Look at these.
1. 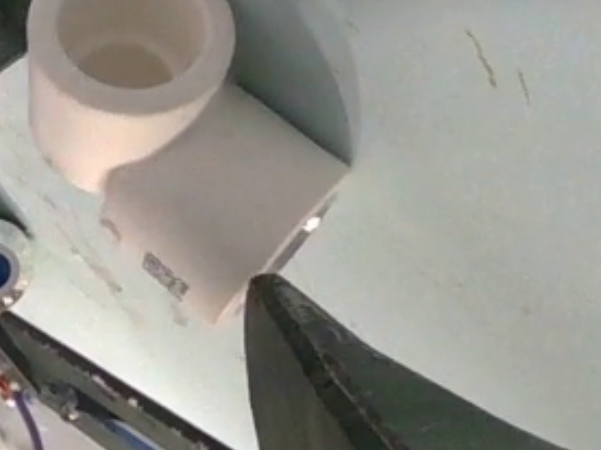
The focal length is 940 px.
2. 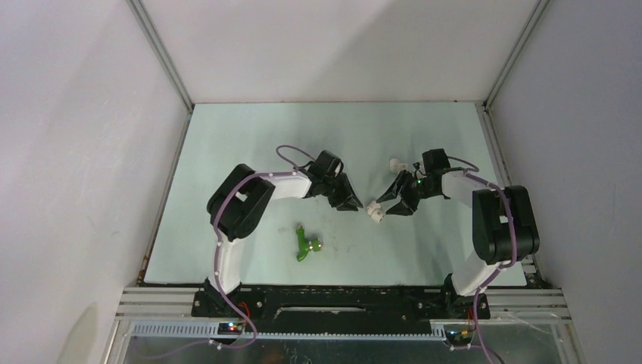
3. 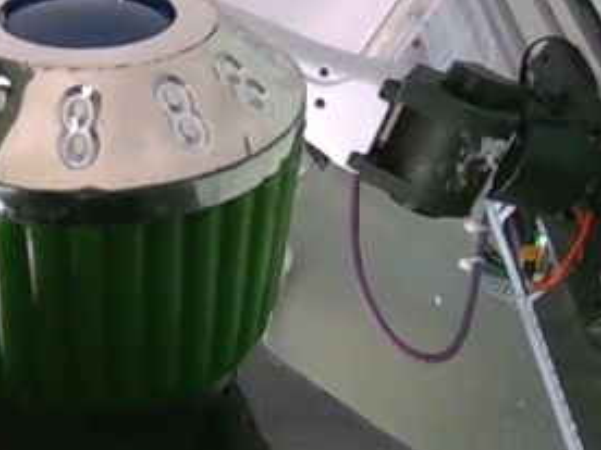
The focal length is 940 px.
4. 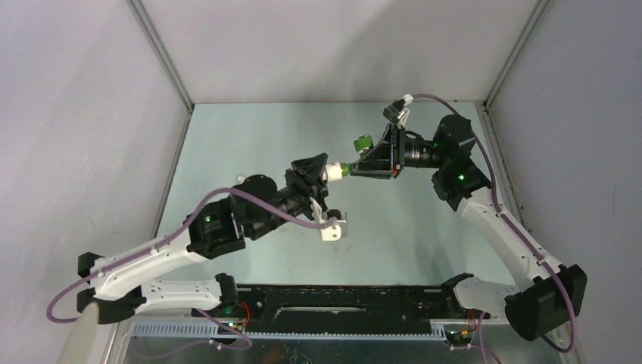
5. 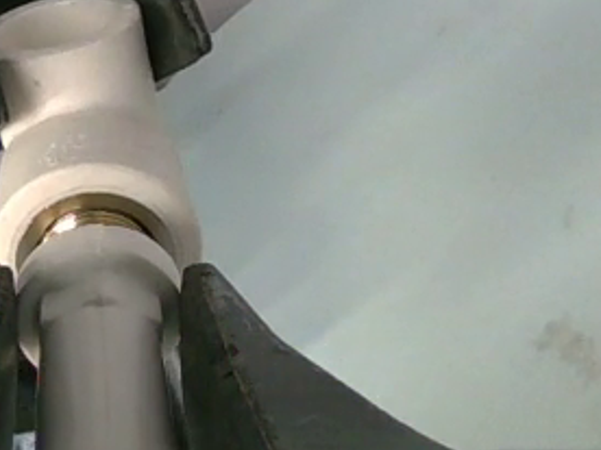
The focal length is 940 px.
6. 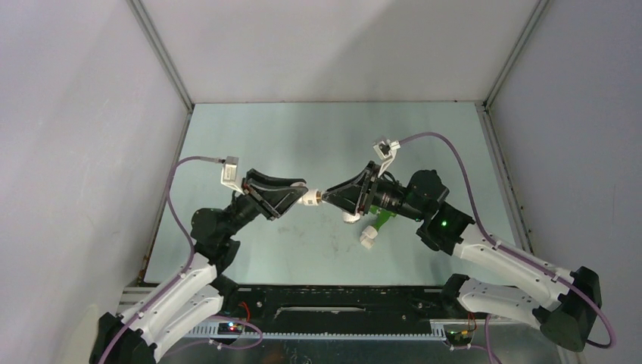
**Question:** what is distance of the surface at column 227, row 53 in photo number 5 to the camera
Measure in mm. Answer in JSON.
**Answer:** {"result_mm": 726}

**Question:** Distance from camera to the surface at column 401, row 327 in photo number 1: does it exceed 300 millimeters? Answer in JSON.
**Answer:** {"result": false}

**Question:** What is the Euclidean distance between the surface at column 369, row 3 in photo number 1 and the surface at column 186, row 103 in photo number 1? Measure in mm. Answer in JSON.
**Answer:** {"result_mm": 32}

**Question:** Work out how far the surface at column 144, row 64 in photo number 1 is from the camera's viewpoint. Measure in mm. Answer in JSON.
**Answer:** {"result_mm": 164}

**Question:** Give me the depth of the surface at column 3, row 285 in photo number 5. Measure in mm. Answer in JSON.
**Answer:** {"result_mm": 128}

